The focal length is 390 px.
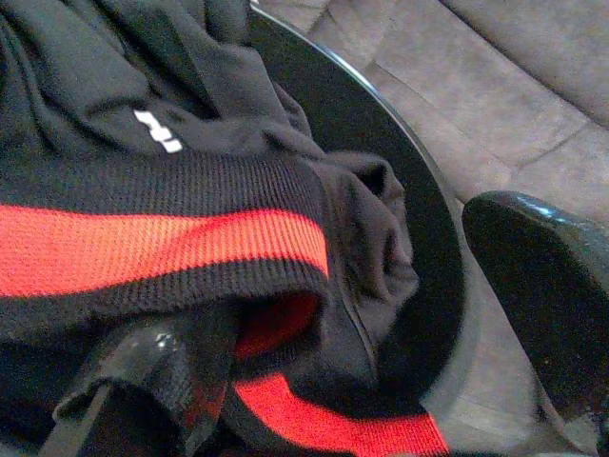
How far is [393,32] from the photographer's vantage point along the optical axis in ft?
2.695

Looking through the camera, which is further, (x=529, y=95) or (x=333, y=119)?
(x=529, y=95)

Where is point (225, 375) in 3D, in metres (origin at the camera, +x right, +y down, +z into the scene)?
(-0.014, 0.027, 0.069)

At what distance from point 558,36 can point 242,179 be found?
960 millimetres

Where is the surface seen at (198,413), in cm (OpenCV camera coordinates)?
(-1.7, 3.1, 6.2)

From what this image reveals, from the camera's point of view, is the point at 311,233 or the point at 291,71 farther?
the point at 291,71

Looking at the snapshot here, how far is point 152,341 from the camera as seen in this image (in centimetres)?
5.7

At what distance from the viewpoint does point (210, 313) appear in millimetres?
64

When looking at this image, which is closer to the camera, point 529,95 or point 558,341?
point 558,341

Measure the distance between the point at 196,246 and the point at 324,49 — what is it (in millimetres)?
254

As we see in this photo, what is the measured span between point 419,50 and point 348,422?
2.825 ft

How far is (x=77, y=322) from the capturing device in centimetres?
6.1

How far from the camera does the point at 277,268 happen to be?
68mm

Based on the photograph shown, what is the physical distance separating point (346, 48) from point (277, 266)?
0.876 meters

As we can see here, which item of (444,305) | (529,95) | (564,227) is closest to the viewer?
(564,227)

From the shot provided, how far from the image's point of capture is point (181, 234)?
70 mm

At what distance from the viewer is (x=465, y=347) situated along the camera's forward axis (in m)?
0.173

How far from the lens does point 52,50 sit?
0.347 ft

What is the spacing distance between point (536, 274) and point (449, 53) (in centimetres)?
87.7

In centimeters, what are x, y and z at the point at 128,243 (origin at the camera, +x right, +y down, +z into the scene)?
(-3.2, 0.3, 6.9)

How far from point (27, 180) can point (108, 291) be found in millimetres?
32

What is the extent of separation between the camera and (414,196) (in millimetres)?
250

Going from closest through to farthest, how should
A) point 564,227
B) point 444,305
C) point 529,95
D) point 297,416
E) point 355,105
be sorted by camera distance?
1. point 564,227
2. point 297,416
3. point 444,305
4. point 355,105
5. point 529,95
